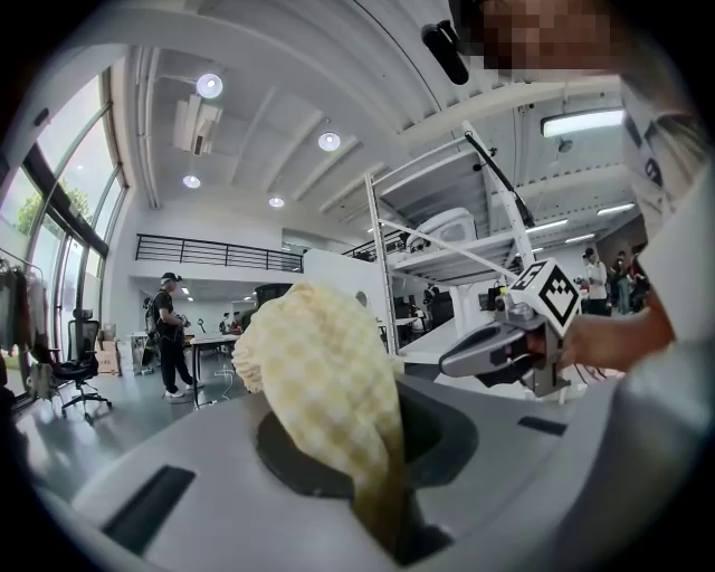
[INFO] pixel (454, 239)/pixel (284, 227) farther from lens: Pixel (284, 227)
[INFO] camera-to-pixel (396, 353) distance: 0.75 metres
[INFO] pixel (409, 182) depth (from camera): 0.78 metres
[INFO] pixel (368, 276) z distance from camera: 4.86 metres
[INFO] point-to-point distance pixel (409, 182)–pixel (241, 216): 6.88 metres
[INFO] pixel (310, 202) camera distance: 7.30 metres
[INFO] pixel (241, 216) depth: 5.34 metres
